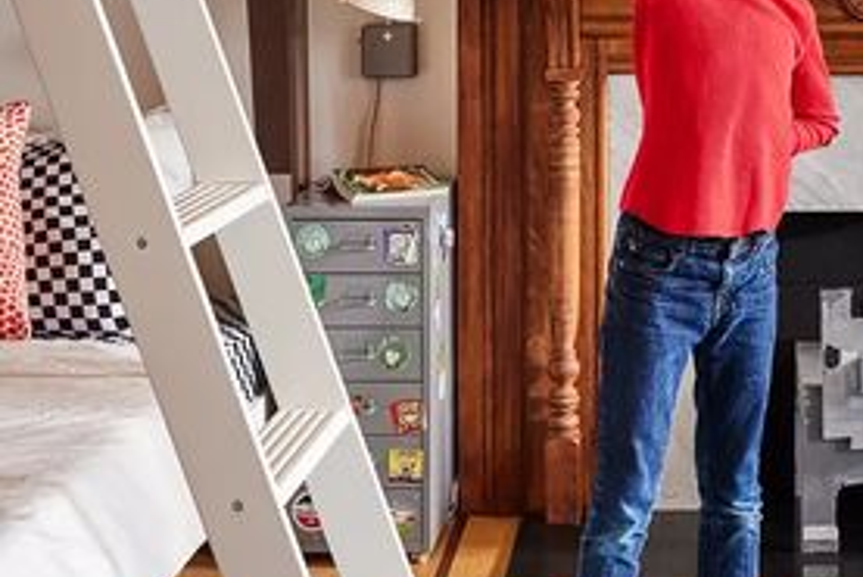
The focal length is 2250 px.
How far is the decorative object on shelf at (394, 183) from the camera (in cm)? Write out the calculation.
Endpoints: (330, 194), (444, 179)
Actual span ≈ 24.2 cm
Apparent span = sqrt((444 - 330)^2 + (194 - 179)^2) = 115 px
Distance = focal length * actual span / apparent span = 2250 * 24.2 / 115 = 473.5 cm
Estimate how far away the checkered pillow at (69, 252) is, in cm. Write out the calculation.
Endpoints: (56, 139), (76, 341)
Actual span ≈ 38.4 cm
Apparent span = sqrt((76 - 56)^2 + (341 - 139)^2) = 203 px
Distance = focal length * actual span / apparent span = 2250 * 38.4 / 203 = 425.6 cm
